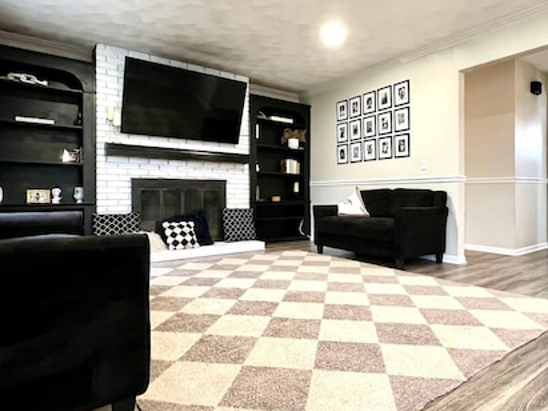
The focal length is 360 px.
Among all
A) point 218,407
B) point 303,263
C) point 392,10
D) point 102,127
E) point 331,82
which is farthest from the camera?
point 331,82

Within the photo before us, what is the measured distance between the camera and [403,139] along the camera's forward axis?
4.28 metres

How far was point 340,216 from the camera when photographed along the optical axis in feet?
13.8

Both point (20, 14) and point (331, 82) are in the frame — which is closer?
point (20, 14)

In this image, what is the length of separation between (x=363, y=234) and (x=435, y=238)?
0.75 m

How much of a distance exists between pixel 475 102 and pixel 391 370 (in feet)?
13.9

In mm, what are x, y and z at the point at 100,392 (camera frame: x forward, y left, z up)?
(1111, 480, -530)

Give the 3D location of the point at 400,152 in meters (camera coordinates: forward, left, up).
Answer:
(4.32, -1.60, 0.66)

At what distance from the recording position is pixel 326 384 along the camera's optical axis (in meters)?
1.35

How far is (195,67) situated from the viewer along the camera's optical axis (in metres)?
4.80

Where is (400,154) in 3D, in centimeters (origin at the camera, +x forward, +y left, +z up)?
(431, -159, 64)

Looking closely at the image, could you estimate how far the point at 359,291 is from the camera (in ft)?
8.43

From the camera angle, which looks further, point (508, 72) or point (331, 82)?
point (331, 82)

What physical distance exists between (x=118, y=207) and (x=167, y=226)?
22.5 inches

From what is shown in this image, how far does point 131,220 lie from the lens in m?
4.43

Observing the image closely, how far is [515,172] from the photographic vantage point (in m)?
4.01

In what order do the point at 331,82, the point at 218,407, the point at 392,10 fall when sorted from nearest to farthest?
the point at 218,407, the point at 392,10, the point at 331,82

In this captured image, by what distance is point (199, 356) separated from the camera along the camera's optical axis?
5.43 ft

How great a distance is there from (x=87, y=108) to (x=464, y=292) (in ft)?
13.8

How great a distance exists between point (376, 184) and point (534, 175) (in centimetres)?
202

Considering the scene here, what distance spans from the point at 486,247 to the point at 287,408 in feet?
13.5

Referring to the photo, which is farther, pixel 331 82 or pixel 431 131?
pixel 331 82

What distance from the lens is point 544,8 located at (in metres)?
2.80
